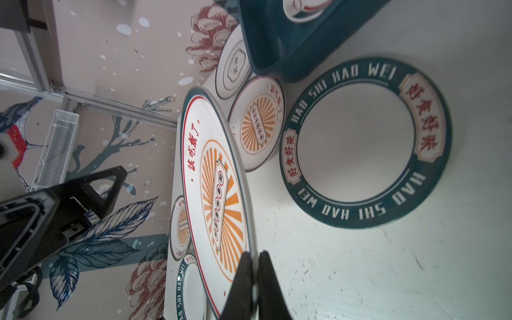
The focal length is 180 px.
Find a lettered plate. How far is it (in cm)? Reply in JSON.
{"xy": [367, 138], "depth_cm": 20.4}
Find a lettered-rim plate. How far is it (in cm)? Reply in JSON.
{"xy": [374, 211], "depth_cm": 17.7}
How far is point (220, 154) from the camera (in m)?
0.151
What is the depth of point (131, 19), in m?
0.445
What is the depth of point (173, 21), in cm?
45.5
